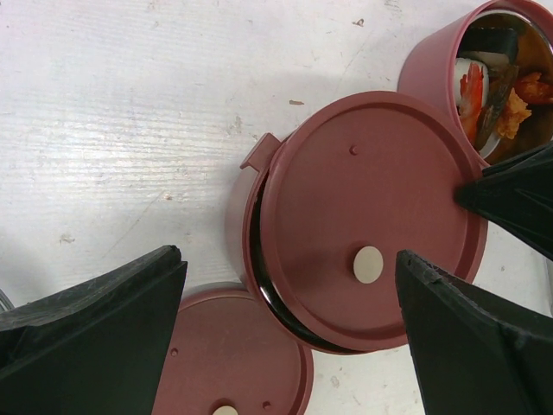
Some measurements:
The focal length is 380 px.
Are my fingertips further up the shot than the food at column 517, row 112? no
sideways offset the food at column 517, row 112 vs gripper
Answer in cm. right: 19.4 centimetres
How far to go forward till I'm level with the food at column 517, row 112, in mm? 195 millimetres
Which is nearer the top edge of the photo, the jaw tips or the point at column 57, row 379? the jaw tips
